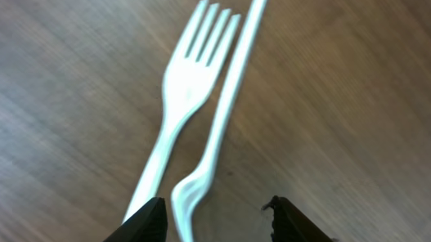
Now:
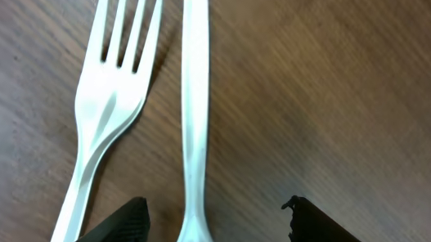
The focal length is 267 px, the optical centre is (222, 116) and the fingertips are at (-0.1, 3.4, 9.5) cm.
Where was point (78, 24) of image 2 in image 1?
[172, 30]
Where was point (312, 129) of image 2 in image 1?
[332, 115]
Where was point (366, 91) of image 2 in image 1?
[374, 86]
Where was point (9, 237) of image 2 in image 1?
[105, 187]
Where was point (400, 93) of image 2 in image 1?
[400, 89]
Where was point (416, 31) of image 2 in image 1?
[412, 43]
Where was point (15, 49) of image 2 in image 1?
[123, 46]
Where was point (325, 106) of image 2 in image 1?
[342, 97]
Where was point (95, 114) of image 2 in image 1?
[177, 97]
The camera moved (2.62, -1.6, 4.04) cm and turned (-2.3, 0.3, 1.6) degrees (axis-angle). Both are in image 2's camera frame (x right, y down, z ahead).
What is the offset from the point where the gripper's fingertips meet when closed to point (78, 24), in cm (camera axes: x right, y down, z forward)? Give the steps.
In image 1: (172, 30)
Lens distortion: small
Corrected for the turn = (172, 30) rotated by (2.3, -0.3, -1.6) degrees = (167, 19)
Disparity in x = 167 - 78 = 89 px
Pixels from centre = 167 - 222 = -55 px
Depth = (focal length × move right - pixels from centre × move ahead) / disparity = (267 × 2.62 - (-55) × 4.04) / 89 = (699.54 - (-222.2)) / 89 = 921.74 / 89 = 10.4 cm
Right of the camera = (x - centre x) × depth / focal length = (78 - 222) × 10.4 / 267 = -5.6 cm
Down from the camera = (y - centre y) × depth / focal length = (24 - 116) × 10.4 / 267 = -3.6 cm
From the fingertips = (right, down, depth) - fingertips = (-5.6, -3.6, 10.4) - (-0.1, 3.4, 9.5) = (-5.5, -7.0, 0.9) cm
Between the fingers? no
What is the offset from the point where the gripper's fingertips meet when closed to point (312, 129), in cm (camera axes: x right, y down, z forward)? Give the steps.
In image 1: (332, 115)
Lens distortion: small
Corrected for the turn = (332, 115) rotated by (2.3, -0.3, -1.6) degrees = (330, 101)
Disparity in y = 101 - 129 = -28 px
Pixels from centre = 101 - 116 = -15 px
Depth = (focal length × move down - pixels from centre × move ahead) / disparity = (267 × (-1.6) - (-15) × 4.04) / (-28) = (-427.2 - (-60.6)) / (-28) = -366.6 / (-28) = 13.1 cm
Right of the camera = (x - centre x) × depth / focal length = (312 - 222) × 13.1 / 267 = 4.4 cm
Down from the camera = (y - centre y) × depth / focal length = (129 - 116) × 13.1 / 267 = 0.6 cm
From the fingertips = (right, down, depth) - fingertips = (4.4, 0.6, 13.1) - (-0.1, 3.4, 9.5) = (4.5, -2.8, 3.6) cm
Between the fingers? no
